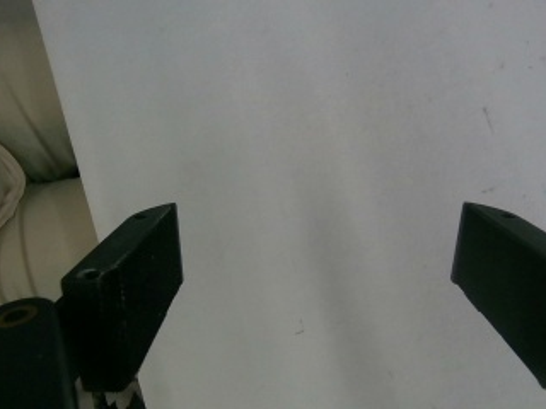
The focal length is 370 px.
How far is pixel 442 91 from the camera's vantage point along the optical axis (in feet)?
0.671

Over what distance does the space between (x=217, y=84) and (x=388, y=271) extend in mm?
146

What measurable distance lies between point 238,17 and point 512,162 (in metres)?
0.178

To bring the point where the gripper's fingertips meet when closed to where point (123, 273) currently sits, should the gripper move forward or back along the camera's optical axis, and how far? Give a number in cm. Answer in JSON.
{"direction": "back", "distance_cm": 3.9}

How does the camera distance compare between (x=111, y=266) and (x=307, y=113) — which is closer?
(x=111, y=266)

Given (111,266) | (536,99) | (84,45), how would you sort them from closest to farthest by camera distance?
(111,266) < (536,99) < (84,45)

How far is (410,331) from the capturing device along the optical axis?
19.6 cm

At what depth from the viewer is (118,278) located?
71 mm

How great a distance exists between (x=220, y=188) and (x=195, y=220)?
2.4 cm

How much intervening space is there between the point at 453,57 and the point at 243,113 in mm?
123

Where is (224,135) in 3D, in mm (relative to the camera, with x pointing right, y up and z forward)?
(-28, 40, 218)

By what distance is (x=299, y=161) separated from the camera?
211 mm

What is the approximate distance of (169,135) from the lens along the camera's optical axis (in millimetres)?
222

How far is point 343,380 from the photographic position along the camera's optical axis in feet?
0.650

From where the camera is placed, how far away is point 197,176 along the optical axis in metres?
0.218

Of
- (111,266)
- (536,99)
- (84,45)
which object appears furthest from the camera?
(84,45)

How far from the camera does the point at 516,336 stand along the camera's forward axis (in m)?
0.078

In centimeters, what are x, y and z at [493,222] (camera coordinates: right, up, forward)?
(5.1, -0.4, 8.4)

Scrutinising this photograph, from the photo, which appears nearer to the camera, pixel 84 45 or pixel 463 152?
pixel 463 152

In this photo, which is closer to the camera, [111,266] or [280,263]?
[111,266]

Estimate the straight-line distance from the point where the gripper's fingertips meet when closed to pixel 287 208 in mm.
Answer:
98

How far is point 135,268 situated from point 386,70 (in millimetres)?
185

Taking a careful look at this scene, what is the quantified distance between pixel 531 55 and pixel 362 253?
0.144 m

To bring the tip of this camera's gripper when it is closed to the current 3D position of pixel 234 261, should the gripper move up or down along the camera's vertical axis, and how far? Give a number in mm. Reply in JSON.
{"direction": "down", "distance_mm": 26}

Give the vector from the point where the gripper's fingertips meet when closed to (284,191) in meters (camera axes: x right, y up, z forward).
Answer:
(-0.005, 0.014, 0.099)

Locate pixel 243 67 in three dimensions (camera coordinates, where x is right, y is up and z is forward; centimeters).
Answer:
(-1.8, 8.2, 22.0)

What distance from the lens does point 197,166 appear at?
0.717 feet
